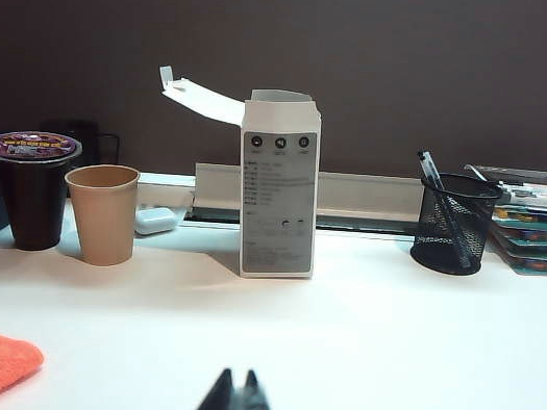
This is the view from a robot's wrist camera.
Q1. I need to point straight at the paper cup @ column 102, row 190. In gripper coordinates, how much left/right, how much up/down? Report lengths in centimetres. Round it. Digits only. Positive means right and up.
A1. [-18, -14]

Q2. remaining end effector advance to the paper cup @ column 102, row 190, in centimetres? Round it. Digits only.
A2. 35

